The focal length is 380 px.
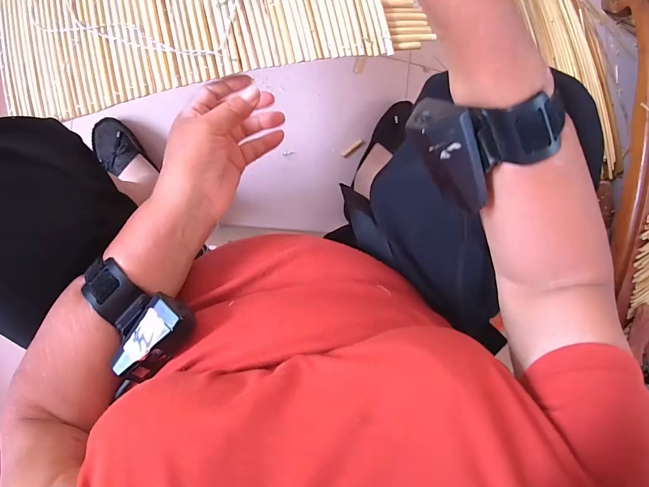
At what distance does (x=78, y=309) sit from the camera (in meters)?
0.229

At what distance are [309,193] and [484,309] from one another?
42.2cm

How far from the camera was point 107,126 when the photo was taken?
526mm

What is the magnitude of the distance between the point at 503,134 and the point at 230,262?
230mm

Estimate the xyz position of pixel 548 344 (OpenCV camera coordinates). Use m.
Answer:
(0.149, 0.062, 0.207)

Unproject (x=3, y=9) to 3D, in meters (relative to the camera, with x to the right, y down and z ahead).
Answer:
(-0.310, -0.253, 0.222)

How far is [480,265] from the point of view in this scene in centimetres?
31.6

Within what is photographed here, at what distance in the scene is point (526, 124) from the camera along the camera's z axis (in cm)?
17.9

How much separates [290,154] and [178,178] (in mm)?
401

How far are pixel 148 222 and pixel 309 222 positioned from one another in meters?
0.445

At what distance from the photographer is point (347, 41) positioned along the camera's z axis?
30.7 centimetres

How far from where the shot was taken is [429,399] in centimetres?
18.4

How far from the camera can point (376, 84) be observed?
2.007 ft

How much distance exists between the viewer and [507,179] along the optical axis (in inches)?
8.38

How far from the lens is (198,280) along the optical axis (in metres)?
0.295

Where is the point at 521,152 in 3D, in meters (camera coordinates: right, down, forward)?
(0.115, -0.052, 0.190)
